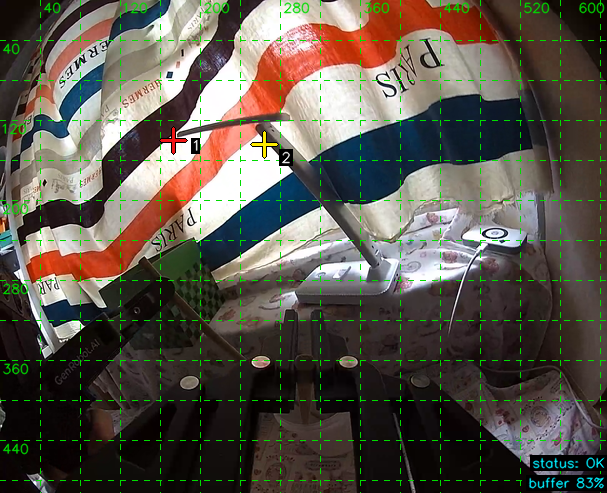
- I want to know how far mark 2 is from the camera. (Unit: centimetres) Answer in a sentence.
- I'd estimate 30.4cm.
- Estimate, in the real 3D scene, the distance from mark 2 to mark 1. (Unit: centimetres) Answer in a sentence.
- I'd say 18.9cm.
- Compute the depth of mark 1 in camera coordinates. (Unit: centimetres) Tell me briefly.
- Around 33.8cm.
